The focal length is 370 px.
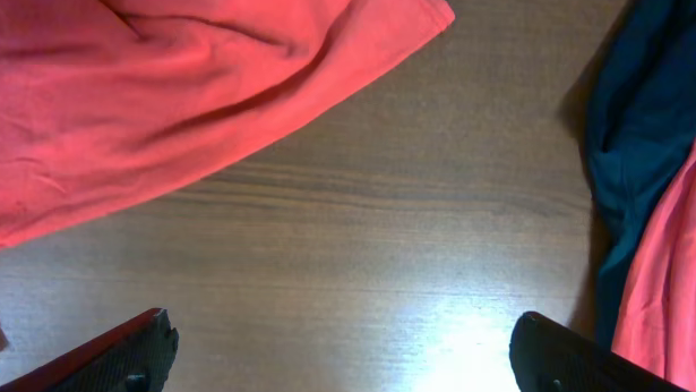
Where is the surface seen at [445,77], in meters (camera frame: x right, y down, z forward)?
(0.081, -0.098, 0.306)

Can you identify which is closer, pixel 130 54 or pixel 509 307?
pixel 130 54

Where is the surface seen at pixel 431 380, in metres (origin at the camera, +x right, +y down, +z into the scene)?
(0.075, 0.165, 0.330)

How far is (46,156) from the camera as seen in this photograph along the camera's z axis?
0.931 ft

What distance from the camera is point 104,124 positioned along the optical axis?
11.24 inches

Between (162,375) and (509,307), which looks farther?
(509,307)

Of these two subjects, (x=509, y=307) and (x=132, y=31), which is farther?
(x=509, y=307)

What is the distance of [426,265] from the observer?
0.319 metres

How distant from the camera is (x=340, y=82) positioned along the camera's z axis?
298 millimetres

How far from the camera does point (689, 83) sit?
0.293m

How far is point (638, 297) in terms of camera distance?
30.4 centimetres

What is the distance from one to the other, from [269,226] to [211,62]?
0.455ft

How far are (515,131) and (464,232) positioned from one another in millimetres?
96

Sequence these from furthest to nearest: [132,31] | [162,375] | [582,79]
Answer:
[582,79]
[132,31]
[162,375]

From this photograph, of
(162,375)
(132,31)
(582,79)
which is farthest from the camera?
(582,79)

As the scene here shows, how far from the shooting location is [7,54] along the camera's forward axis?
10.82 inches

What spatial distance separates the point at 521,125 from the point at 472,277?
137 mm

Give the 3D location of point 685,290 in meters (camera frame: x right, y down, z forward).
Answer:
(0.269, 0.075, 0.295)

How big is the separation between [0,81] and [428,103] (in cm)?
33.6

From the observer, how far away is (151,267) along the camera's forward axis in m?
0.299

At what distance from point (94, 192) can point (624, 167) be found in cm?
42.6

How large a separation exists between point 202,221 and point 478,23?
0.920 feet

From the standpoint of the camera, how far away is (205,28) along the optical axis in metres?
0.285
